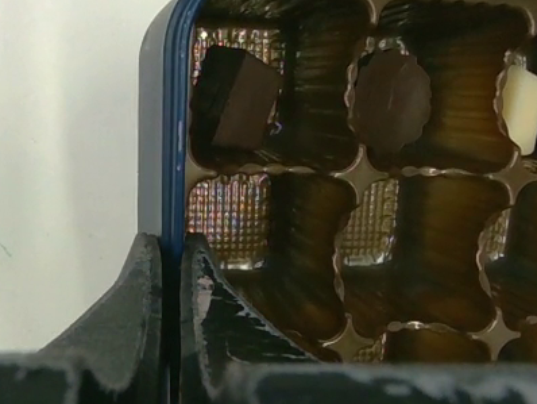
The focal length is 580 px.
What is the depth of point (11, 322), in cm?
23.3
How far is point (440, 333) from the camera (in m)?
0.166
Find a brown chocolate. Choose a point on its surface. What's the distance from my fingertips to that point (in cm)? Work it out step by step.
Where the fingertips would meet: at (175, 248), depth ≈ 14.9 cm
Brown chocolate: at (390, 91), depth ≈ 17.7 cm
Forward = object depth - fingertip depth = 17.7 - 14.9 = 2.8 cm
Right of the fingertips ≈ 6.5 cm
Down from the fingertips ≈ -4.4 cm
Straight-line distance = √(forward² + right² + down²) = √(2.8² + 6.5² + (-4.4)²) = 8.3 cm
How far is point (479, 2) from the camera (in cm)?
14.9
